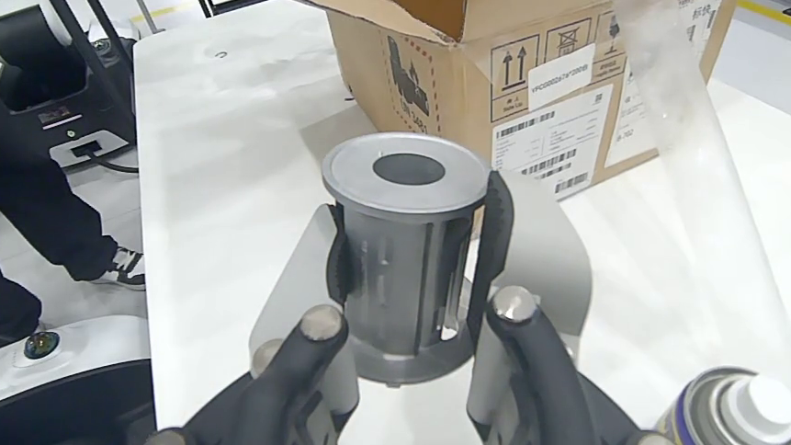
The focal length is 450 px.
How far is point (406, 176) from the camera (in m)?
0.129
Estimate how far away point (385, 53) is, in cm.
34.8
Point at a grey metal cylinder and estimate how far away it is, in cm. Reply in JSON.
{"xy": [409, 194], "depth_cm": 10.9}
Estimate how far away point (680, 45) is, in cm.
24.7
